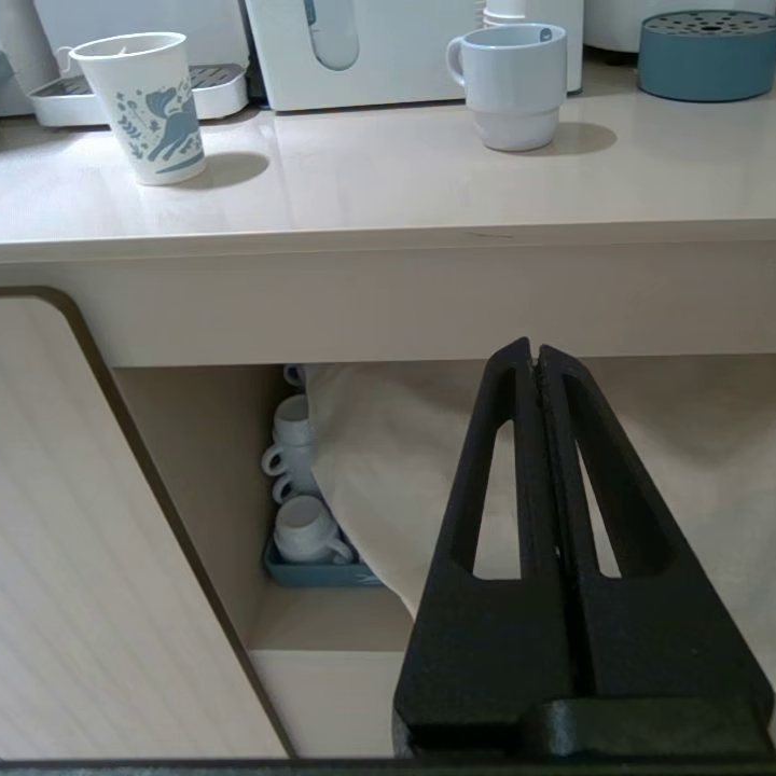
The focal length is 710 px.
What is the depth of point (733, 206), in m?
0.445
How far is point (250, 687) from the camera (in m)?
0.788
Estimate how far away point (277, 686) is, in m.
0.819
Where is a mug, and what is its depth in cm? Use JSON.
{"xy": [307, 537], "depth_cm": 80.6}
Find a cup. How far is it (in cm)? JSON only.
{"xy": [509, 60], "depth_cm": 48.9}
